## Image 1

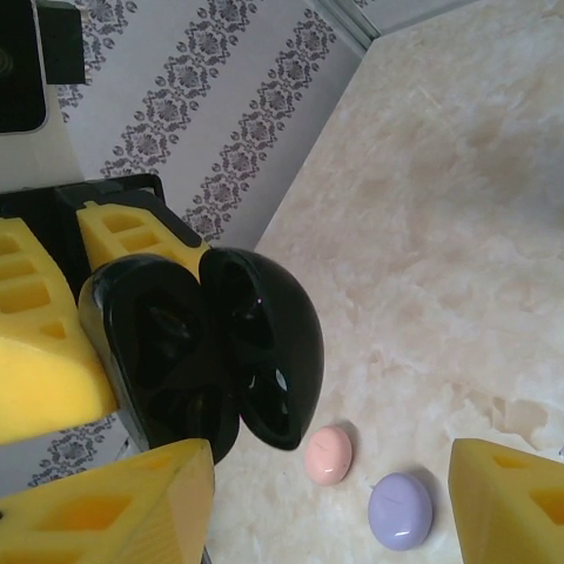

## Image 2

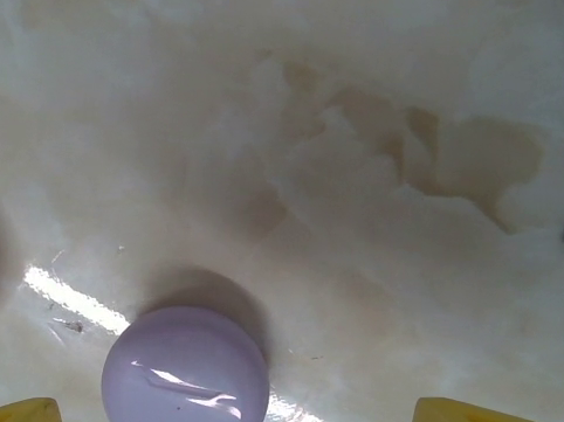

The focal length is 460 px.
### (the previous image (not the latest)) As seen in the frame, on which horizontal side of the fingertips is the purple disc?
right

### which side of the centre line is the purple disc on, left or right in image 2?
left

